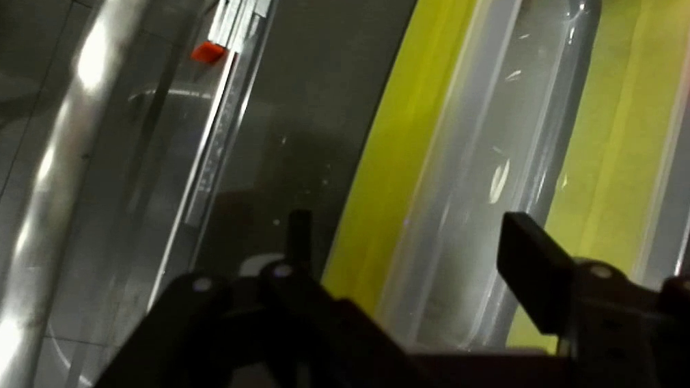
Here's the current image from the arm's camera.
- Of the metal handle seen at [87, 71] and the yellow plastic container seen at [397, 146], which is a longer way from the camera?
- The metal handle
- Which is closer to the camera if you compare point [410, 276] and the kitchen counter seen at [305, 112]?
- Point [410, 276]
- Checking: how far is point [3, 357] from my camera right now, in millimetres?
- 208 millimetres
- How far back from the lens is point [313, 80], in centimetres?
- 19 centimetres
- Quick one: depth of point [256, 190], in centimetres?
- 18 centimetres
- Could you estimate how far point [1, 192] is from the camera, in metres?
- 0.79 metres
